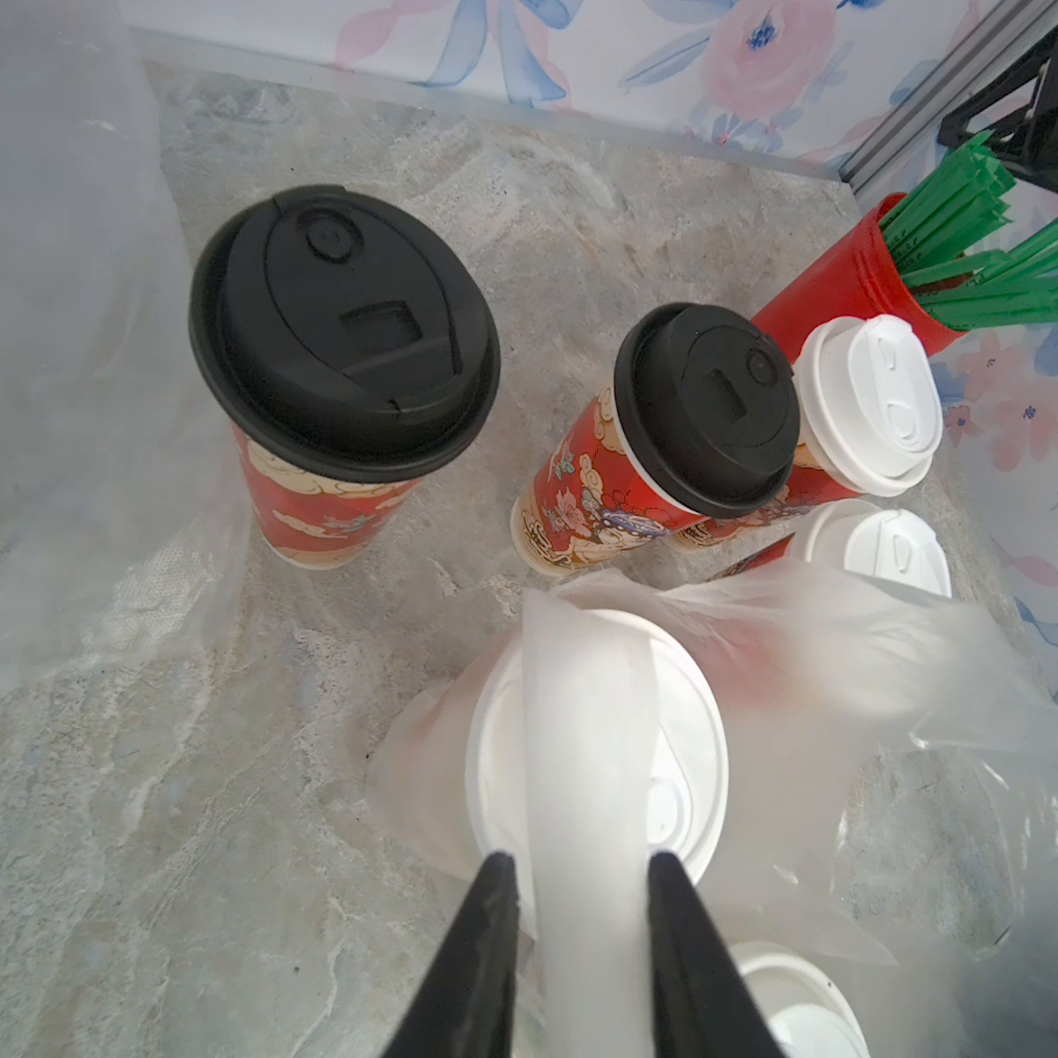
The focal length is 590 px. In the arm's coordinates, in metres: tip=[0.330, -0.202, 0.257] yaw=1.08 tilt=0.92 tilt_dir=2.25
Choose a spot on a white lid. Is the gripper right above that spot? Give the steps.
White lid: at (800, 1004)
Where the gripper would land: (373, 804)
Offset right in the picture: about 0.106 m
Offset up in the picture: about -0.049 m
Picture right, in the arm's axes = (cos(yaw), sin(yaw)) = (cos(1.08), sin(1.08)) = (0.471, 0.882)
Picture up, in the arm's axes = (-sin(yaw), cos(yaw)) = (-0.882, 0.471)
Move = offset right * picture right + offset up * picture up = 0.106 * (0.471, 0.882) + (-0.049) * (-0.882, 0.471) = (0.093, 0.070) m
Goal = tip + move = (0.330, -0.202) + (0.093, 0.070) = (0.423, -0.132) m
Length of the move = sqrt(0.093^2 + 0.070^2) = 0.116 m
Lined up (within 0.02 m)? 0.116 >= 0.02, so no
